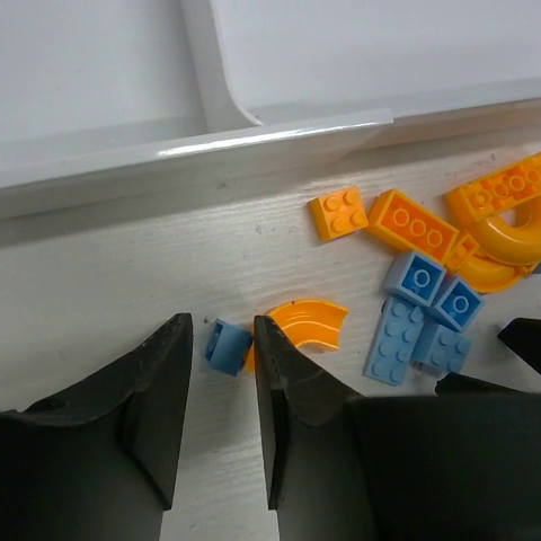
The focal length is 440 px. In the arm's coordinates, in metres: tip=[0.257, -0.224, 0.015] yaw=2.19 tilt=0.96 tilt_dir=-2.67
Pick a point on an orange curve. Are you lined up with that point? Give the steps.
Orange curve: at (308, 322)
Spot straight below the gripper: (228, 324)
Offset right in the image ≈ 0.029 m
Offset up in the image ≈ 0.000 m
Image right, in the arm's axes = (cos(yaw), sin(yaw)) = (cos(2.19), sin(2.19)) = (-0.580, 0.814)
Image up, in the arm's axes = (-sin(yaw), cos(yaw)) = (-0.814, -0.580)
Move = offset right · image right + offset up · image up = 0.029 · (-0.580, 0.814) + 0.000 · (-0.814, -0.580) = (-0.017, 0.024) m
Target = tip + move = (0.257, -0.224) + (-0.017, 0.024) = (0.240, -0.200) m
Length of the move = √((-0.017)² + 0.024²) = 0.029 m
Lined up (within 0.02 m)? 0.029 ≥ 0.02, so no
